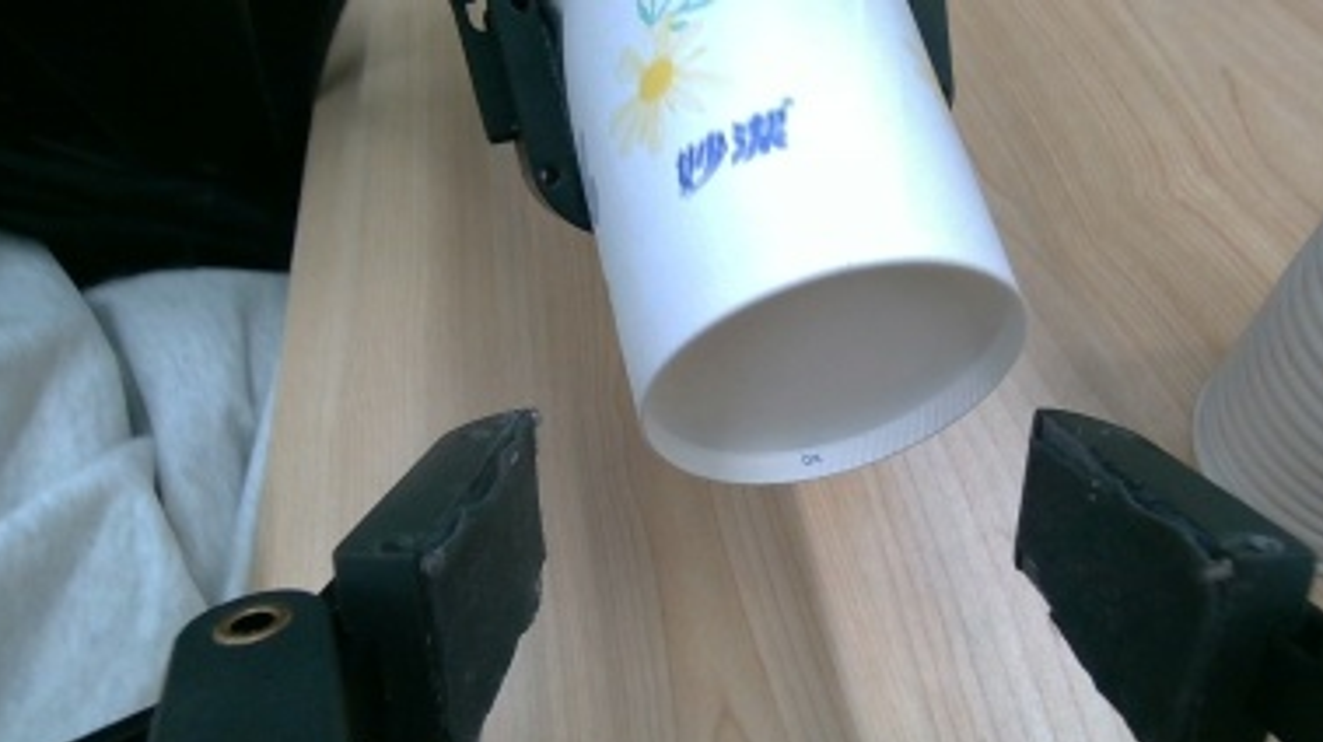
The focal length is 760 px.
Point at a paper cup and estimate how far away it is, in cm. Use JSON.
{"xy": [817, 295], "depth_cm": 9.8}
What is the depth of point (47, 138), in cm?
27.5
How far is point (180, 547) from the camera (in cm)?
23.1
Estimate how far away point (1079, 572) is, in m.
0.09
